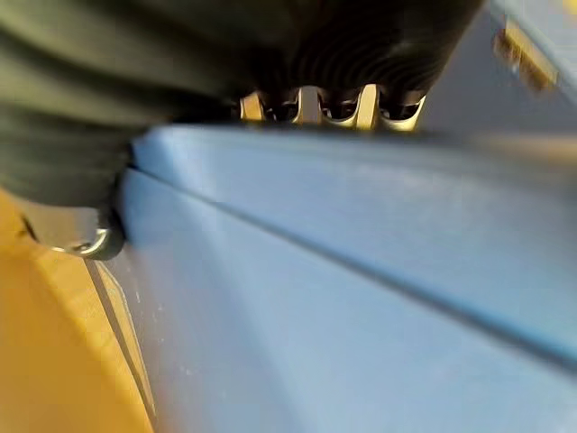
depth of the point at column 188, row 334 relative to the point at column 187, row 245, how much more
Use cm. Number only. 2.6
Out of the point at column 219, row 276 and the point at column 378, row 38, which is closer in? point at column 378, row 38
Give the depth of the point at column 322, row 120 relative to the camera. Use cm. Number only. 10.5
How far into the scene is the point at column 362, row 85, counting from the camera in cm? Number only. 7.6
